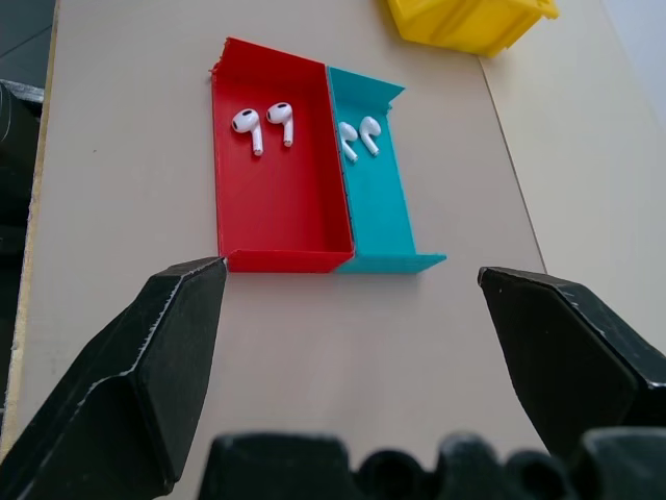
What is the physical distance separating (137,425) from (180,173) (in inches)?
8.10

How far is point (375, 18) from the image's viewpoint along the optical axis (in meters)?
0.400

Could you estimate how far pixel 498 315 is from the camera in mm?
95

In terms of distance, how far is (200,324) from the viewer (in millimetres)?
82

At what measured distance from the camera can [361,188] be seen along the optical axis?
30.6 centimetres

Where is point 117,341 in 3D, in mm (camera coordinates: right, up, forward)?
(-32, -14, 62)

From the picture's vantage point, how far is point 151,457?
65 mm

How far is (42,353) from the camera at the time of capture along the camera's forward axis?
181 millimetres

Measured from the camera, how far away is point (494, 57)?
486 mm

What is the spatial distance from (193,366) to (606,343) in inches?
2.75

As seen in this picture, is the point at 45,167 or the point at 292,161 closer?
the point at 45,167

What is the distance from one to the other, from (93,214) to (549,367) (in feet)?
0.715

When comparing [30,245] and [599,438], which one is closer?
[599,438]

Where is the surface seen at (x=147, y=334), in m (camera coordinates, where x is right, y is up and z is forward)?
(-0.027, -0.013, 0.062)

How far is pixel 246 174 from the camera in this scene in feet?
0.861

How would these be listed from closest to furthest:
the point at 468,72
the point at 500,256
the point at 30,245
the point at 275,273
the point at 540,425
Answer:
the point at 540,425 → the point at 30,245 → the point at 275,273 → the point at 500,256 → the point at 468,72

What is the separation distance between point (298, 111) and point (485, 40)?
257 millimetres

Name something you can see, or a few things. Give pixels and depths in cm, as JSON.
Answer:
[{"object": "earbuds", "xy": [247, 121], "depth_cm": 26.6}]
